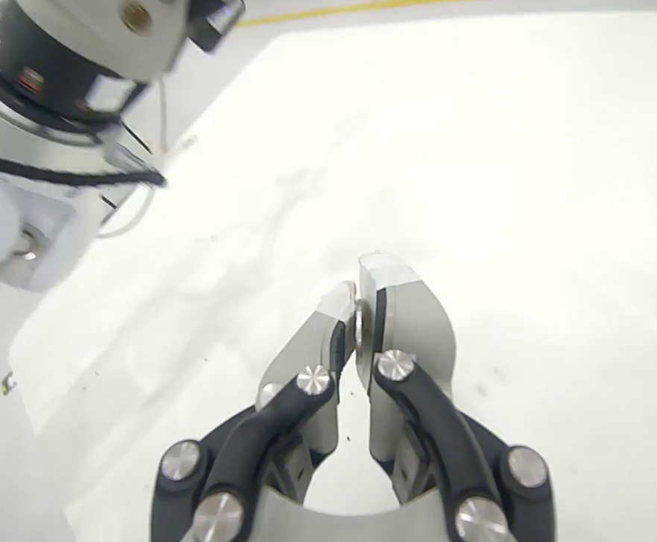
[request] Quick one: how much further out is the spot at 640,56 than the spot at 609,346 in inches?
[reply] 3.4 inches
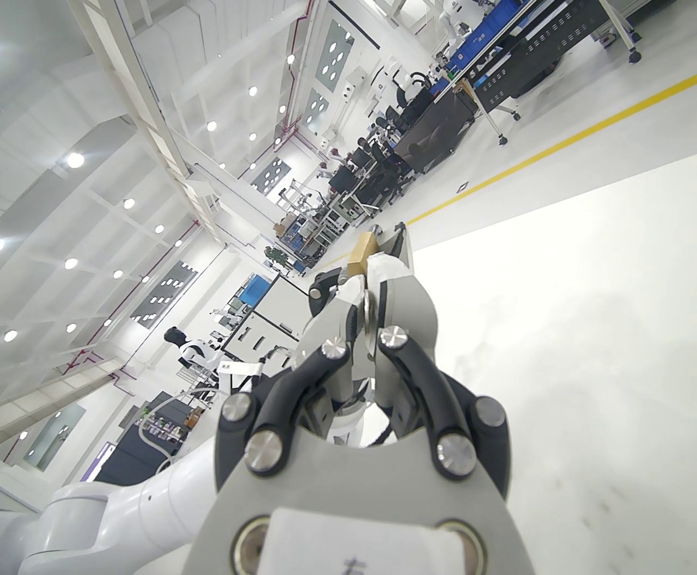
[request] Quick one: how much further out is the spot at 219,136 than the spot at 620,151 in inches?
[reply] 178.7 inches
